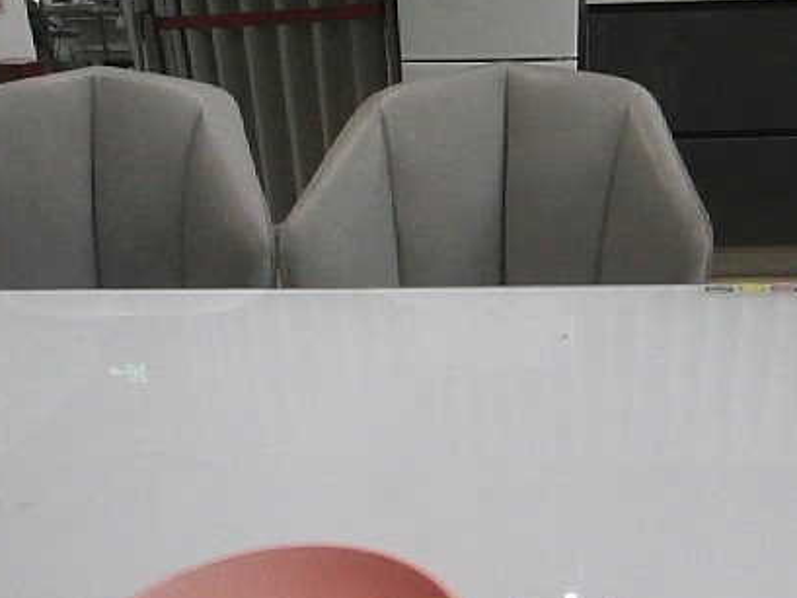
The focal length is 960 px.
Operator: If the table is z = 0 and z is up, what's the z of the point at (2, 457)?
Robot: 0.0 cm
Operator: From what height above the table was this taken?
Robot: 26.3 cm
